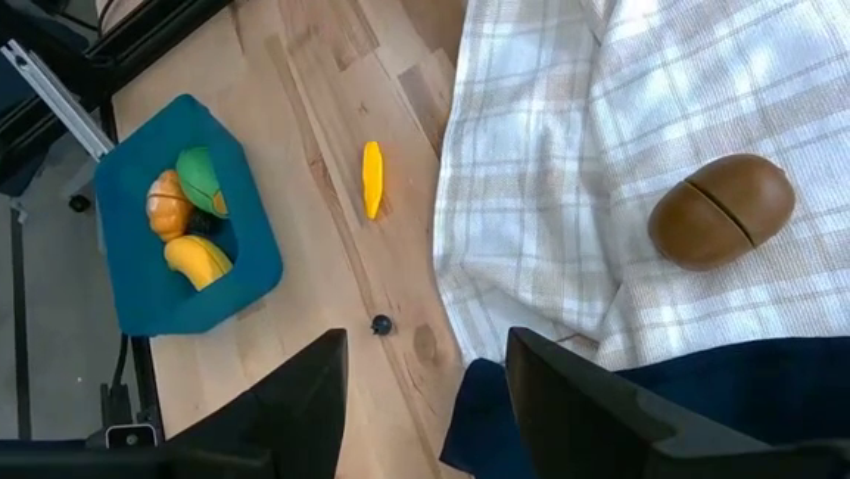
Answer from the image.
**Question:** Which way should a wrist camera swing, right or left, to re-center its view from the yellow banana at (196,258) to the brown ball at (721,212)?
**Answer:** right

**Question:** Suppose two grippers wait at opposite side edges of the image. Which one, right or left, has the longer reach to the yellow banana?
**Answer:** right

**Question:** The brown ball would vanish from the frame earliest under a pan in which direction, right or left?
**Answer:** left

